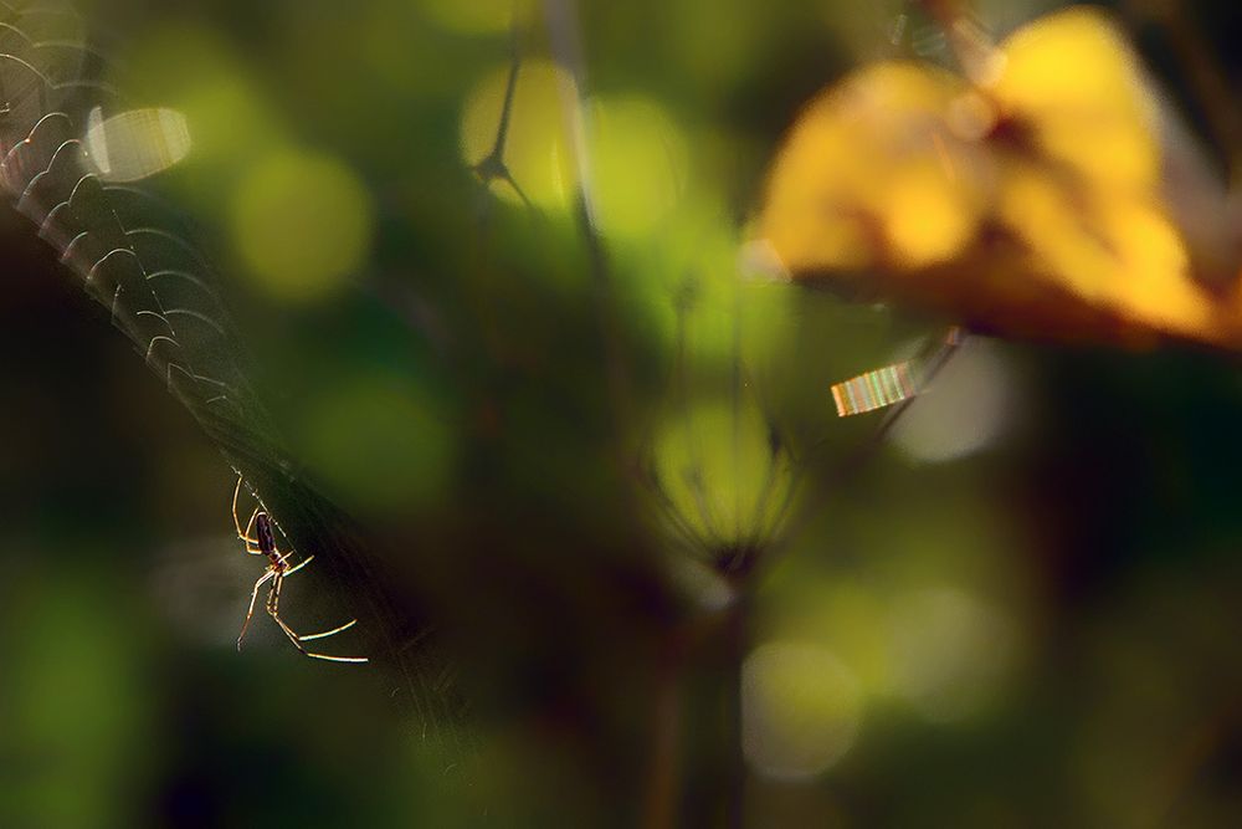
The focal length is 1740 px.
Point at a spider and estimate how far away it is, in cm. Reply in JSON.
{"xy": [277, 579], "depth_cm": 16.5}
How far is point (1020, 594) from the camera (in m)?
0.18
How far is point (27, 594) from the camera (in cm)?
16.6
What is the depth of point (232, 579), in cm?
17.7
